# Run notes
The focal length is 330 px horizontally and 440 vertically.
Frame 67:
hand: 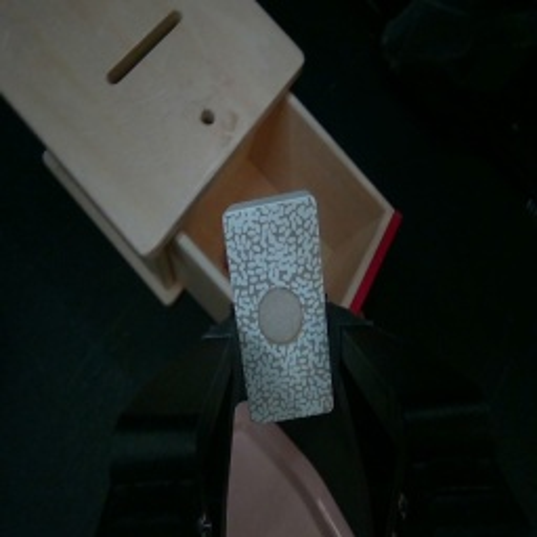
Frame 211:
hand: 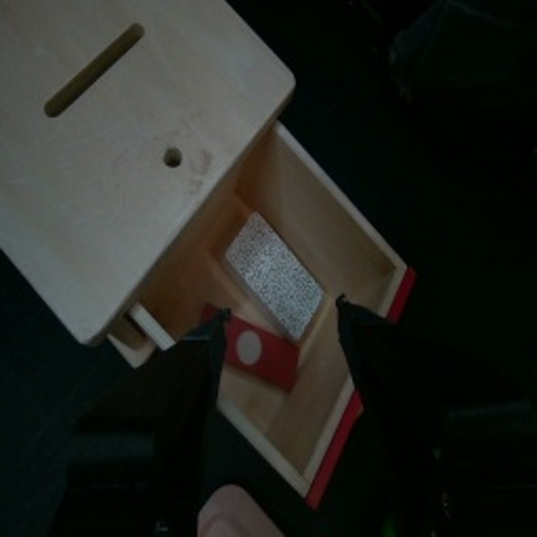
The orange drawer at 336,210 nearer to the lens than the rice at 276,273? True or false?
true
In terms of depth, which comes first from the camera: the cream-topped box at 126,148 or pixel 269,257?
cream-topped box at 126,148
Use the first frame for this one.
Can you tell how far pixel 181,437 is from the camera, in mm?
71
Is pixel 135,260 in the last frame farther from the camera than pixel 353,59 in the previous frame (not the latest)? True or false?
false
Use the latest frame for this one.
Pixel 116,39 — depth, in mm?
175
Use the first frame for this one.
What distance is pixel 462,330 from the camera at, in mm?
332
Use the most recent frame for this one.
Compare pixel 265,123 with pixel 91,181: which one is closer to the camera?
pixel 91,181
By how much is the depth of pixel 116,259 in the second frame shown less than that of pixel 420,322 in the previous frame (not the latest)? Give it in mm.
179
